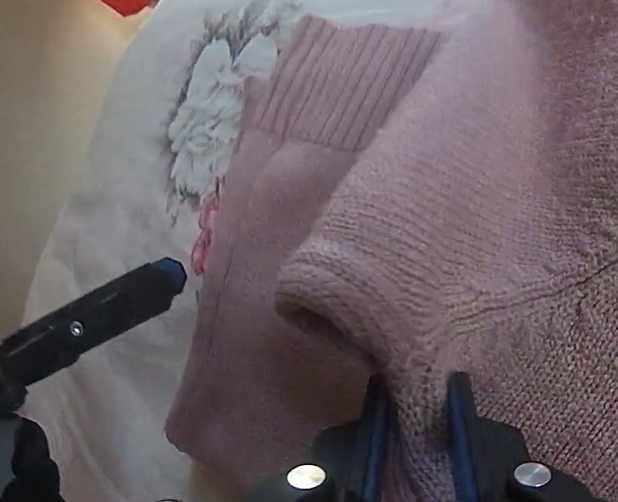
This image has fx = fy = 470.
Need to know the nearer one: the spot at pixel column 551, row 346 or the spot at pixel column 171, row 125.
The spot at pixel column 551, row 346.
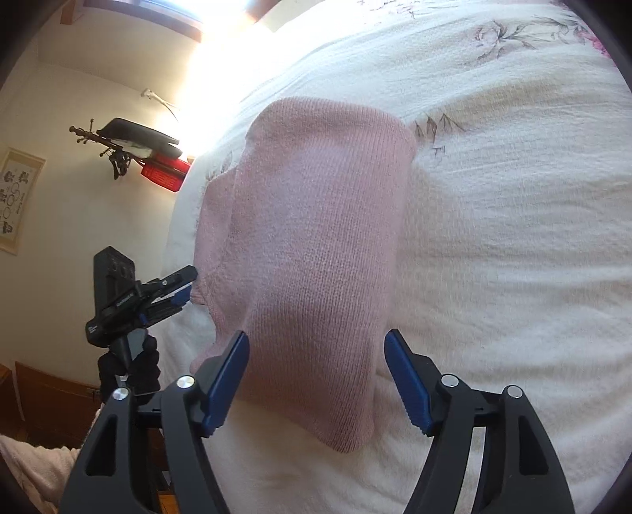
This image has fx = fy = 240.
Need to know the nearer one: the spot at pixel column 388, row 108 or the spot at pixel column 132, row 136.
The spot at pixel column 388, row 108.
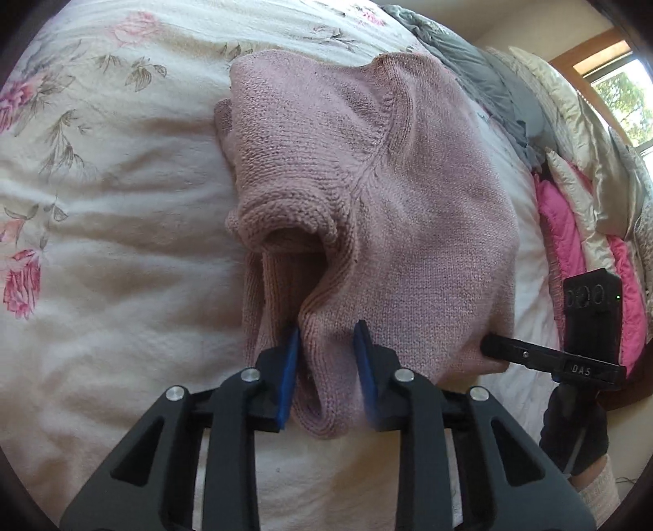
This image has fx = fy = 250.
Need to know the nearer one: the spot at pixel column 442, row 265 or the spot at pixel column 297, row 131.
The spot at pixel column 297, row 131.
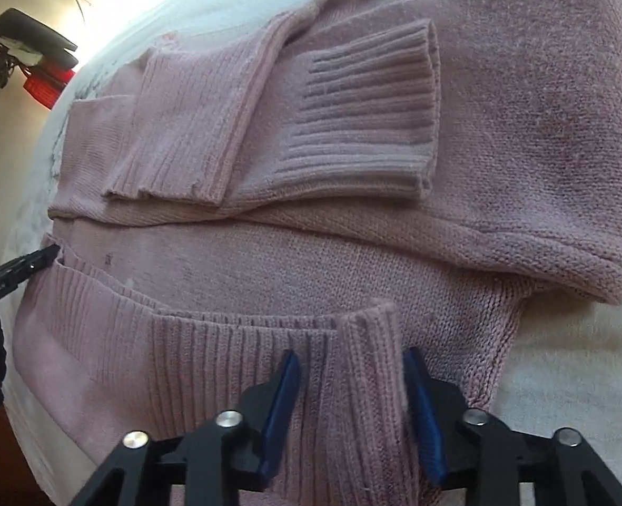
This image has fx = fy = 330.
Need to know the nearer one: the spot at pixel column 585, row 373 or the spot at pixel column 161, row 162.
The spot at pixel column 585, row 373.
